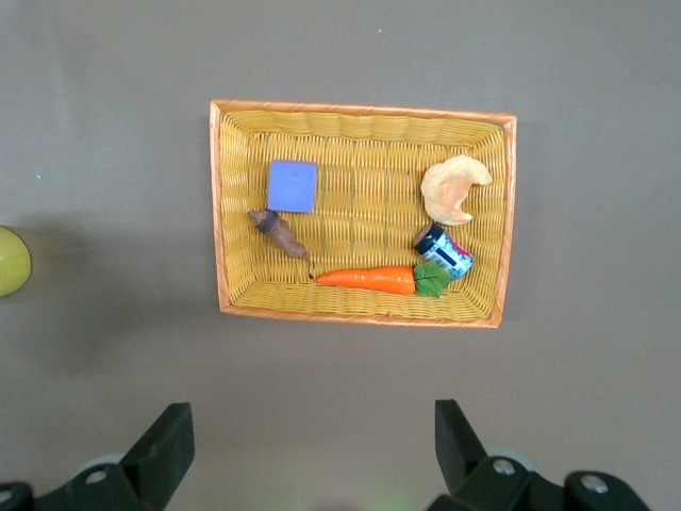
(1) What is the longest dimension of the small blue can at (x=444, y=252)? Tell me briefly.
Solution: My estimate is 7.9 centimeters.
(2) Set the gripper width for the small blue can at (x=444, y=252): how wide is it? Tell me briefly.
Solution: Approximately 3.8 centimeters.
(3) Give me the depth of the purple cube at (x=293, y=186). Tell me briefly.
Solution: The depth is 53.8 centimeters.
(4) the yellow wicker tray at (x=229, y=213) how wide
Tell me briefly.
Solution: 39.2 centimeters, roughly.
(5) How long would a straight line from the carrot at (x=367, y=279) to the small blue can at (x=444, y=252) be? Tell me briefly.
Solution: My estimate is 11.5 centimeters.
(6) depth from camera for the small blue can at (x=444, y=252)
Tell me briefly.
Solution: Somewhere near 56.5 centimeters.
